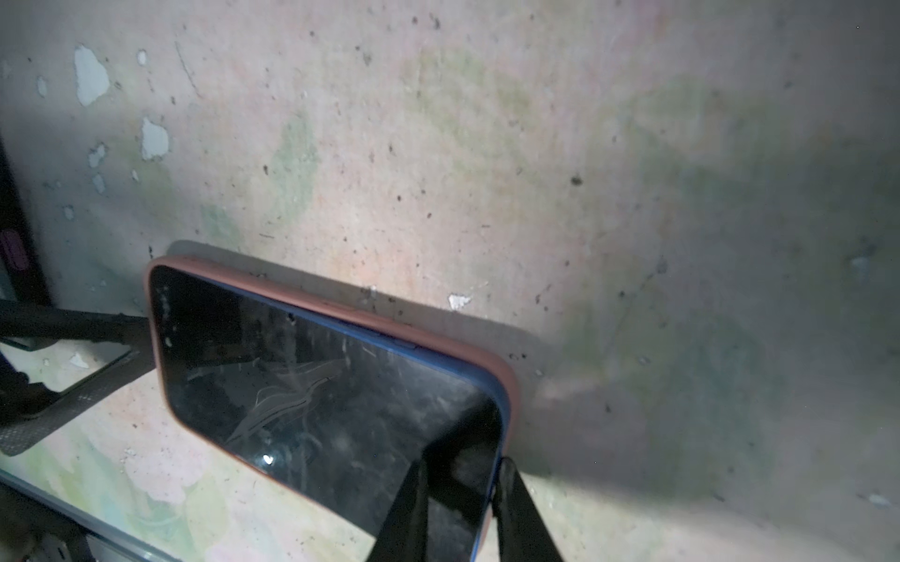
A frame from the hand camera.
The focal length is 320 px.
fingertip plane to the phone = 2 cm
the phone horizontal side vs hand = left
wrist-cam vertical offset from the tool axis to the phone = 1 cm up
